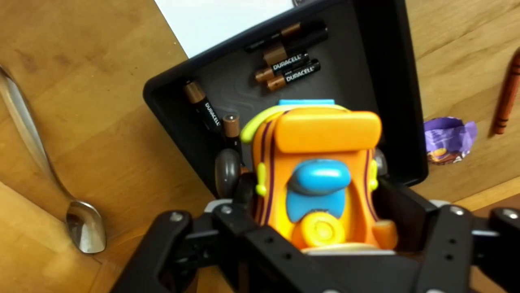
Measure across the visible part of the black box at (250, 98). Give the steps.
Actual span ≈ 18.3 cm
Edges: (148, 104), (418, 89)
Apparent span = √((418 - 148)² + (104 - 89)²) = 270 px
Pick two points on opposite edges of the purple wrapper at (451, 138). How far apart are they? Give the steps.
Actual span ≈ 4.2 cm
Edges: (449, 117), (454, 162)
Apparent span = √((454 - 449)² + (162 - 117)²) = 45 px
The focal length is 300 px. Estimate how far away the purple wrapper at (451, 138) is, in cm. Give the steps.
Depth = focal length × actual span / apparent span = 300 × 4.2 / 45 = 28.0 cm
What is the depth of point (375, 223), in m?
0.14
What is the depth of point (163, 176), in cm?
29.7
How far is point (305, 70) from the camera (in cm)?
22.9
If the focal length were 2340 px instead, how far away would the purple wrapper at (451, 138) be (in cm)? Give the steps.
Depth = focal length × actual span / apparent span = 2340 × 4.2 / 45 = 218.4 cm
